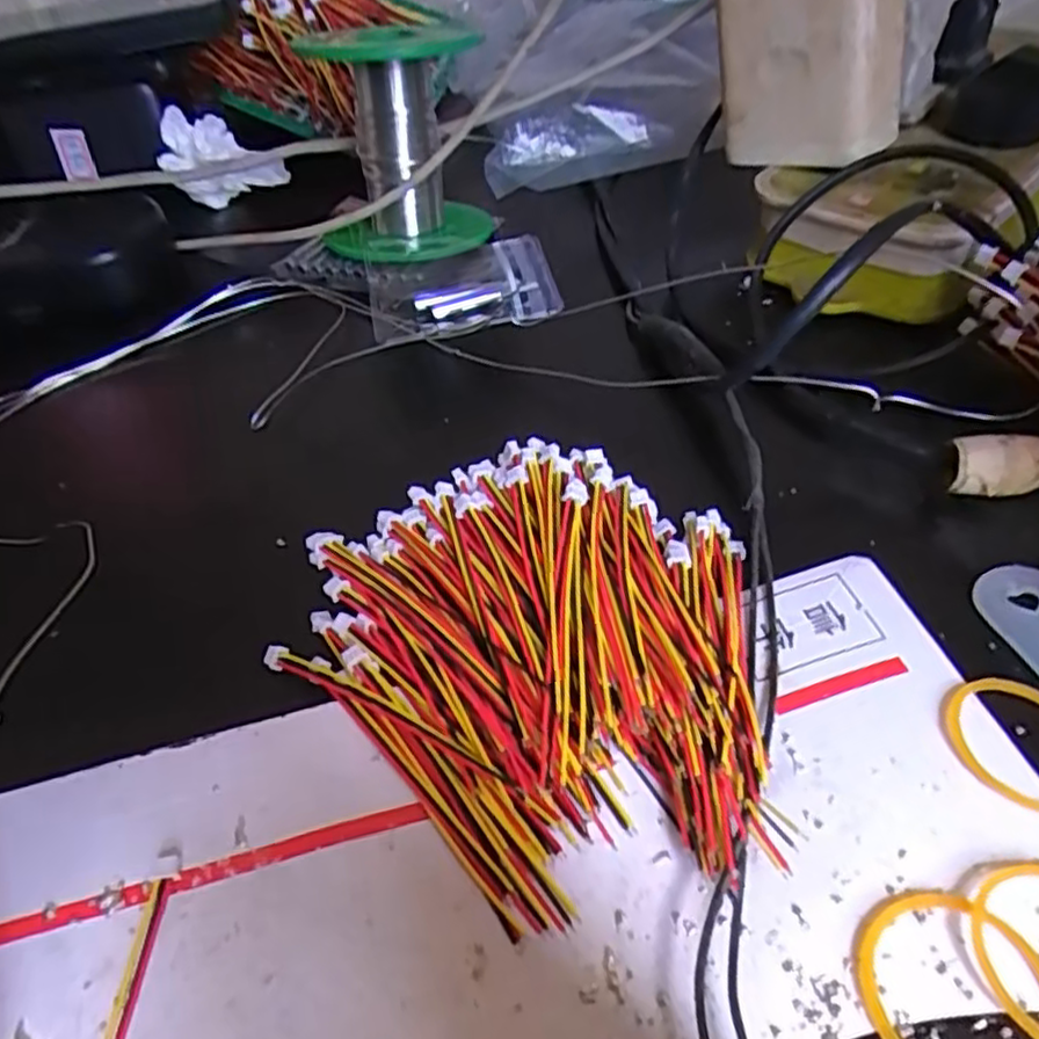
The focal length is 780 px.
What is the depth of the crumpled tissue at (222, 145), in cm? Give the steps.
Edge pixels: (166, 107), (284, 184)
Real size ≈ 6.0 cm
Size in the image = √((284 − 166)² + (184 − 107)²) = 141 px
Distance = focal length × real size / size in the image = 780 × 6.0 / 141 = 33.2 cm
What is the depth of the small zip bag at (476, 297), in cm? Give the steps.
Edge pixels: (370, 309), (552, 275)
Real size ≈ 6.9 cm
Size in the image = √((552 − 370)² + (309 − 275)²) = 185 px
Distance = focal length × real size / size in the image = 780 × 6.9 / 185 = 29.1 cm
